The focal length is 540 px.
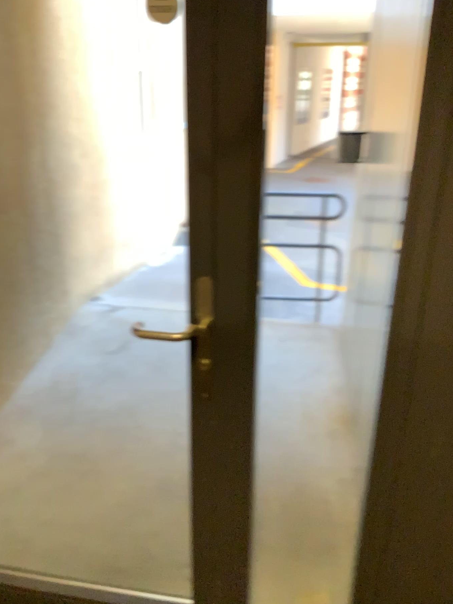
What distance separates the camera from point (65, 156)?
364cm

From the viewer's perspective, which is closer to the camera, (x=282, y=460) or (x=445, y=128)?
(x=445, y=128)

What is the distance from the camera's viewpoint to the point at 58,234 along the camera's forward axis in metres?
3.57

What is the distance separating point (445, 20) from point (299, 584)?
1.61 metres

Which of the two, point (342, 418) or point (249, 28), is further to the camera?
point (342, 418)

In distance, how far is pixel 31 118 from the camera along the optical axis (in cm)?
312

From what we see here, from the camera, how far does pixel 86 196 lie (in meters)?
3.78

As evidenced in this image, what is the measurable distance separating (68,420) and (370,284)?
62.1 inches

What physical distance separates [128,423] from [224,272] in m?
1.72

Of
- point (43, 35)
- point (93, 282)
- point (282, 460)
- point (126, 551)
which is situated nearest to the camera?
point (126, 551)

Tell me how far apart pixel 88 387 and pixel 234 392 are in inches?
74.2

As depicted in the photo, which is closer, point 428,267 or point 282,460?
point 428,267

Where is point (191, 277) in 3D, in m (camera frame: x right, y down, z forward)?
(-0.07, -0.05, 1.11)

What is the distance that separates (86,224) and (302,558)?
107 inches

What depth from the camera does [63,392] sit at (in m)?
2.86

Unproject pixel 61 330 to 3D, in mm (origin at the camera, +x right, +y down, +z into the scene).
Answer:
(-1087, 184, 3571)

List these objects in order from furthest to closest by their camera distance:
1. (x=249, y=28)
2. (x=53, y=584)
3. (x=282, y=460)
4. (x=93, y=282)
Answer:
(x=93, y=282), (x=282, y=460), (x=53, y=584), (x=249, y=28)

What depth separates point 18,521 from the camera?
6.66 ft

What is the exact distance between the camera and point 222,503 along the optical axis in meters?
1.30

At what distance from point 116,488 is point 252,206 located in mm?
1577

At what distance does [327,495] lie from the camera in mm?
2181

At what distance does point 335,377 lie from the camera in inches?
110

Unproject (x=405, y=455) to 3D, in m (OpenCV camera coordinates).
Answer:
(0.39, 0.33, 1.17)
